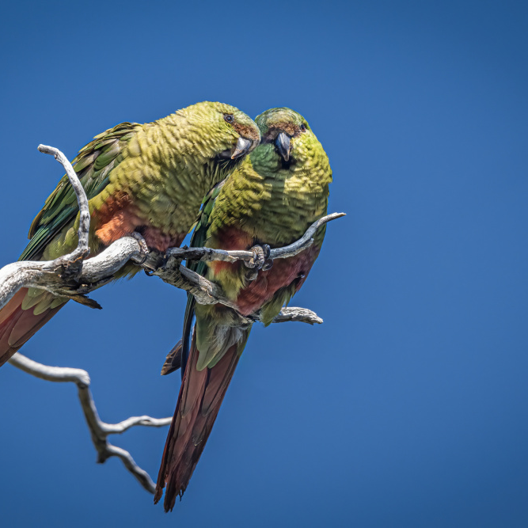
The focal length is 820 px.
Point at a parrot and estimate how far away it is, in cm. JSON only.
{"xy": [242, 225], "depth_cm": 61.3}
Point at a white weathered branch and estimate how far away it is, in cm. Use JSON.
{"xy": [249, 254], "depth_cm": 58.7}
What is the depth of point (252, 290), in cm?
62.5
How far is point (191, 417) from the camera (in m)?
0.675
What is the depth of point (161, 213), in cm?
57.7
